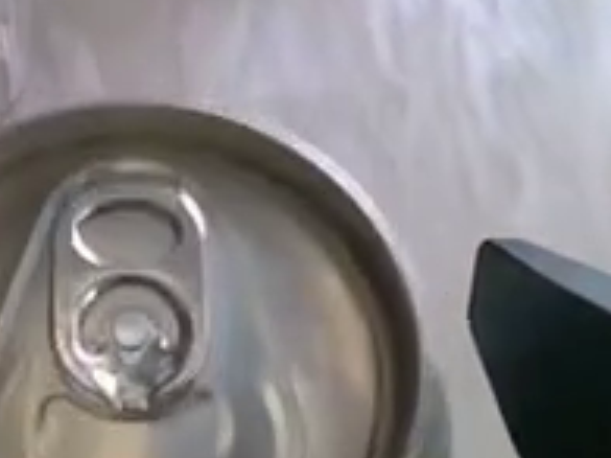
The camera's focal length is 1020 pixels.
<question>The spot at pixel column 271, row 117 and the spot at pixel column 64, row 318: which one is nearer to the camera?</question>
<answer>the spot at pixel column 64, row 318</answer>
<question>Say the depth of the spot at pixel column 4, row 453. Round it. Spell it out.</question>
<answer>four inches</answer>
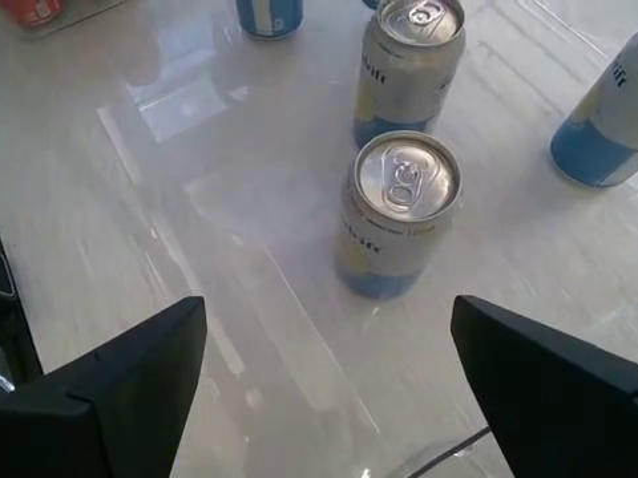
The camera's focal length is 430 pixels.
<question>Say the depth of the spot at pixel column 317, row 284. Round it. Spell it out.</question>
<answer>thirteen inches</answer>
